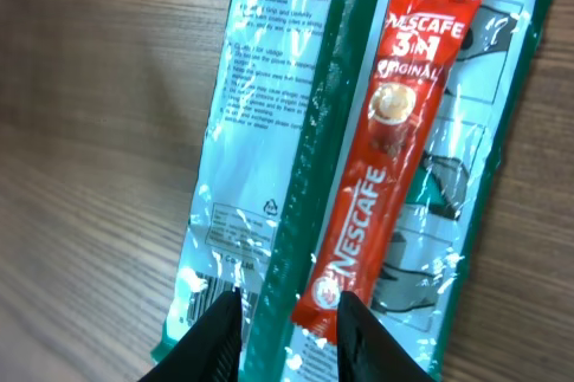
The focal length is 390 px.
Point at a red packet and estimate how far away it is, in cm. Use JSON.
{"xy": [432, 8], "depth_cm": 14.6}
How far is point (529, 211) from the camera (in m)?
0.152
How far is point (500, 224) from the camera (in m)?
0.156
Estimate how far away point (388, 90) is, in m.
0.152
